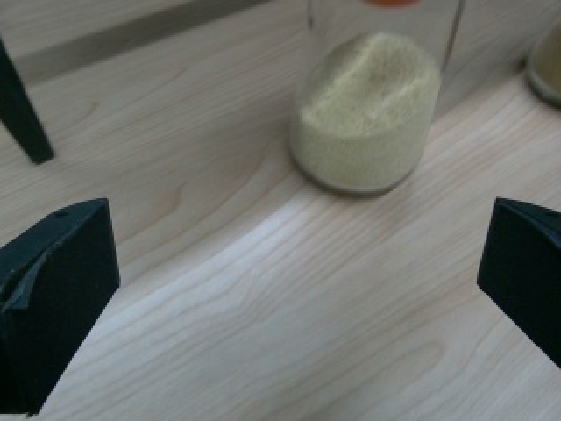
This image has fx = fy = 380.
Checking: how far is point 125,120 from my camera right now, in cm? 28.2 centimetres.
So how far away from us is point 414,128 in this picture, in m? 0.220 metres.
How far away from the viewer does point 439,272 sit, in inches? 8.6 inches.
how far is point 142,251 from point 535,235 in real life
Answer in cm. 19.6 centimetres.
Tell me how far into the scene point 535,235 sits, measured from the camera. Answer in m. 0.079 metres.
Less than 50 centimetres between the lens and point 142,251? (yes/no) Yes.
